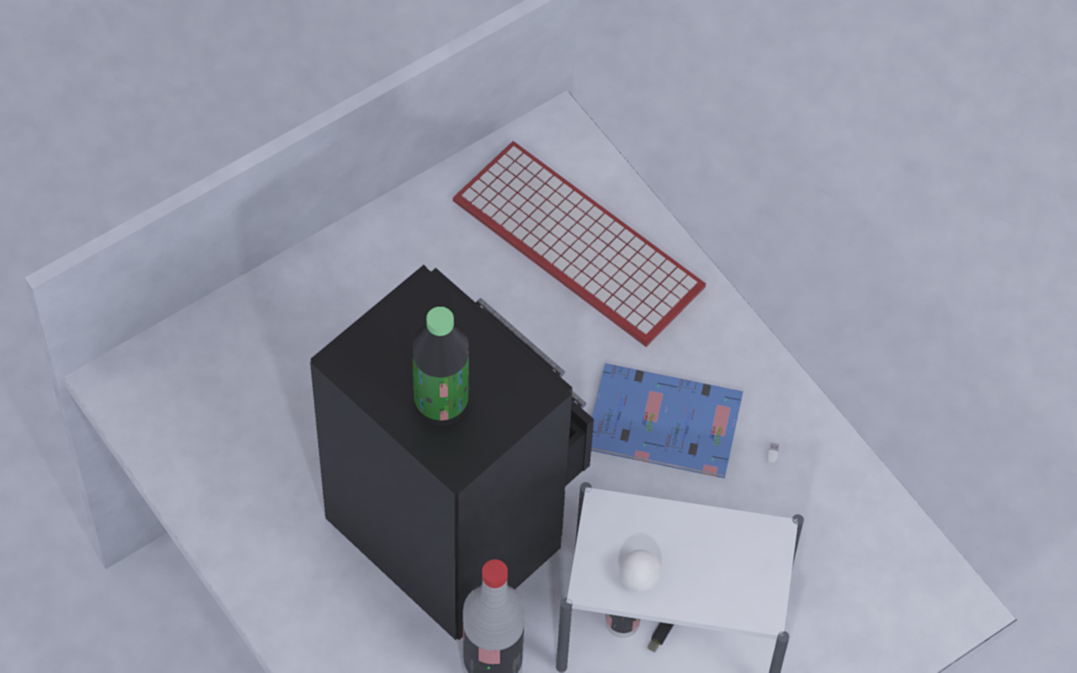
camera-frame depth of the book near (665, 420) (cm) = 379
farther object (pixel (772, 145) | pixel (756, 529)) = pixel (772, 145)
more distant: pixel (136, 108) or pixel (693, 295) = pixel (136, 108)
